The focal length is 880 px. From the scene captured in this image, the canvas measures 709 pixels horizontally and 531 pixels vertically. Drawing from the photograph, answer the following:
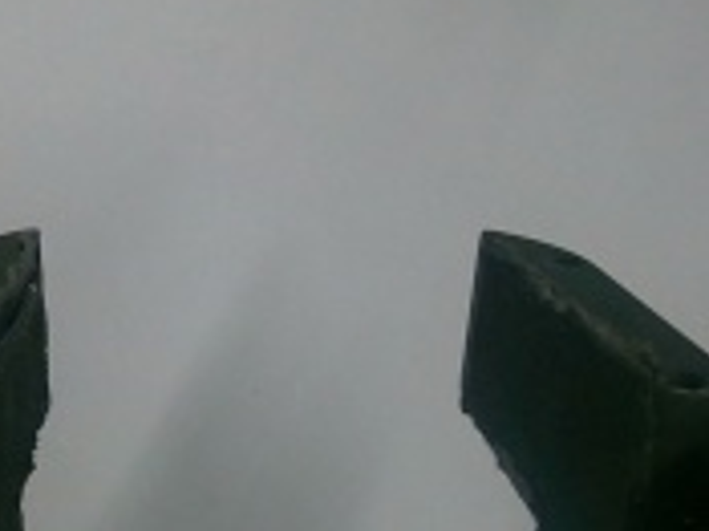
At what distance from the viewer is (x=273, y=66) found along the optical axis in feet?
0.793

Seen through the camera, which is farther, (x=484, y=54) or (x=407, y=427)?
(x=484, y=54)

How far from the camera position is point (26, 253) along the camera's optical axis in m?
0.092

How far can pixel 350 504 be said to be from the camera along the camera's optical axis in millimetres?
180

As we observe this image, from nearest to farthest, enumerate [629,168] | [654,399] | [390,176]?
[654,399] → [390,176] → [629,168]

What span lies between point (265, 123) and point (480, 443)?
96 mm

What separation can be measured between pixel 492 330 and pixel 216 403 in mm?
96

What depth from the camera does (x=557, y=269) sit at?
0.315 ft

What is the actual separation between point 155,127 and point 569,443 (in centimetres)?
15.8

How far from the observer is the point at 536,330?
0.093 m

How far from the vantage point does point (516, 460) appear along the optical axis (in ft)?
0.316

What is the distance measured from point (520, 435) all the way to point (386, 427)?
9.8 centimetres

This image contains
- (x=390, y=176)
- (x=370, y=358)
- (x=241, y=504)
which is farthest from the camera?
(x=390, y=176)

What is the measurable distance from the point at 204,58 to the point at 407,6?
68 mm

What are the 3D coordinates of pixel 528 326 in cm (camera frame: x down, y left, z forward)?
(0.6, -1.7, 9.4)

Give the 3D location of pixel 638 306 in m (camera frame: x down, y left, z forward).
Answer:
(0.004, -0.026, 0.090)

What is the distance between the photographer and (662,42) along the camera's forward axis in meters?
0.288

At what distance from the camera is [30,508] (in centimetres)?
16.1

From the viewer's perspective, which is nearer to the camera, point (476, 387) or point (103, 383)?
point (476, 387)

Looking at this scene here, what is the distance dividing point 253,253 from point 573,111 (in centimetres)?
10.8

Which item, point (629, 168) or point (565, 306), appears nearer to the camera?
point (565, 306)

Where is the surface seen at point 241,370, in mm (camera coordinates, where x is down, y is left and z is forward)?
(23, 25, 189)

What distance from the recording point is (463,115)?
0.817 ft
